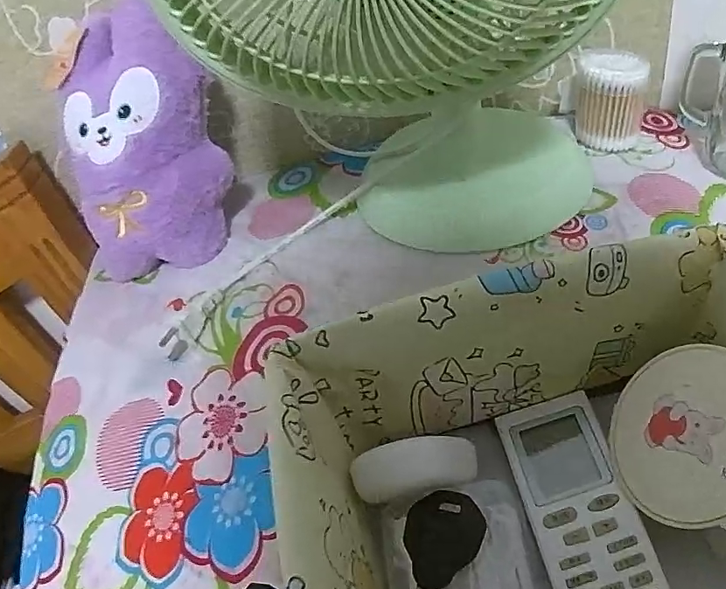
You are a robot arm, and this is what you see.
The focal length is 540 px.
### Which is nearer to us in this shot, the point at <367, 306> or the point at <609, 449>?
the point at <609, 449>

### I'd like the distance from the camera to the point at <270, 131>.
46.4 centimeters

### Find the distance between the point at <533, 406> and the camera.
22.6 centimeters

### how far away is the point at <516, 554> from the camera in this shot
18.5 centimeters

### what is distance of the point at <106, 156> to the camera
35.8 centimeters

